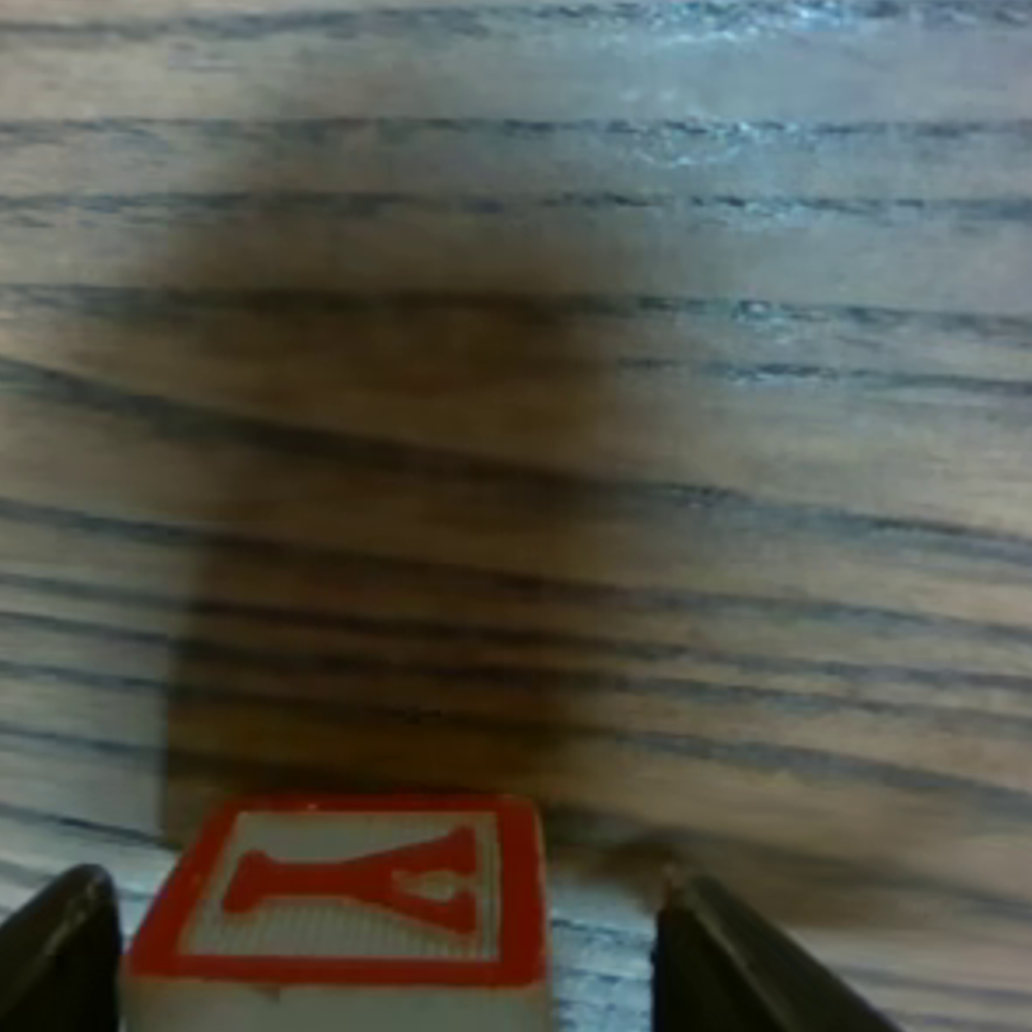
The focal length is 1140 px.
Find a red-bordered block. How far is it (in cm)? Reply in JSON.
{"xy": [334, 890], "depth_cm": 8.6}
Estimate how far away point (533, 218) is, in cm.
9.4
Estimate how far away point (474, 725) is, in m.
0.102
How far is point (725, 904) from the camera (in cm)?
8.5
